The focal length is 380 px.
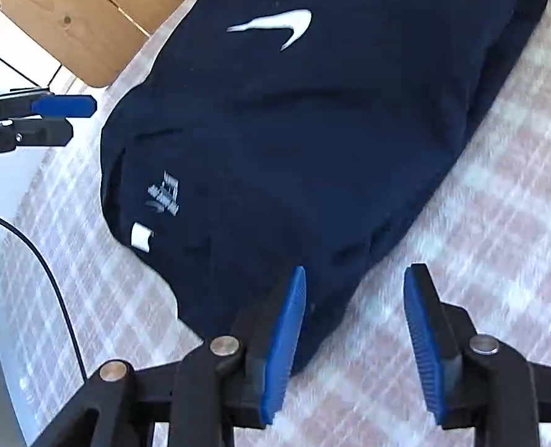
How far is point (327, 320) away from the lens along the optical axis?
206 millimetres

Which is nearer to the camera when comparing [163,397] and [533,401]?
[533,401]

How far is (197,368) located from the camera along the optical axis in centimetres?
7.9

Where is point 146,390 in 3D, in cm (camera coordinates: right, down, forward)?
(-3.2, 4.0, 8.1)

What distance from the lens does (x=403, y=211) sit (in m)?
0.199

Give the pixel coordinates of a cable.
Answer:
(47,270)

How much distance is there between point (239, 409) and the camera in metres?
0.073

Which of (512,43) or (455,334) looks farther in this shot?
(512,43)

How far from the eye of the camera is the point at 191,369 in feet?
0.260

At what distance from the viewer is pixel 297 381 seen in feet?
0.697

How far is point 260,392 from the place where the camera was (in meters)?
0.075

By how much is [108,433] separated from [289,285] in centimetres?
6.5

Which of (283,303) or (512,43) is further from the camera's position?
(512,43)

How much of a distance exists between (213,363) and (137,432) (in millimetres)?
26

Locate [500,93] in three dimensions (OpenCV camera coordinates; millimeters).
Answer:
(133, -76, 189)

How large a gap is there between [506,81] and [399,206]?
0.105 m

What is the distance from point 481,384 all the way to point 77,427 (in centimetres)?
8.7

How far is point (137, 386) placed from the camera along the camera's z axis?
82mm
